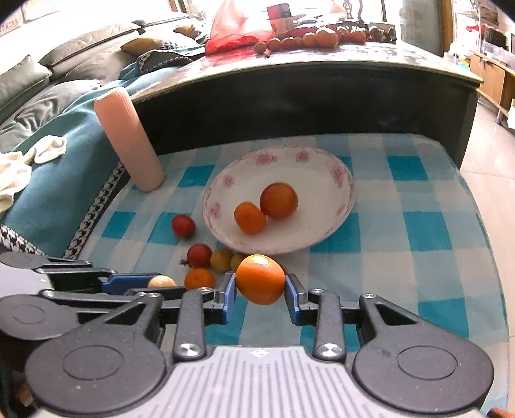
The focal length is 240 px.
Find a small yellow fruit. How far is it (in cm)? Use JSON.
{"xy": [220, 258], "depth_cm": 25.1}
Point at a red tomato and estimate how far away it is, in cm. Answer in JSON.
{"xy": [183, 225], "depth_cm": 29.2}
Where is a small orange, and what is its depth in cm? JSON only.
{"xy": [260, 277], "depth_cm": 13.1}
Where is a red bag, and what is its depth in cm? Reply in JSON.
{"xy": [233, 31], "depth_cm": 58.6}
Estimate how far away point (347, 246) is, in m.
0.246
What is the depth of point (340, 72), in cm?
27.8
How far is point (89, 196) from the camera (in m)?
0.344
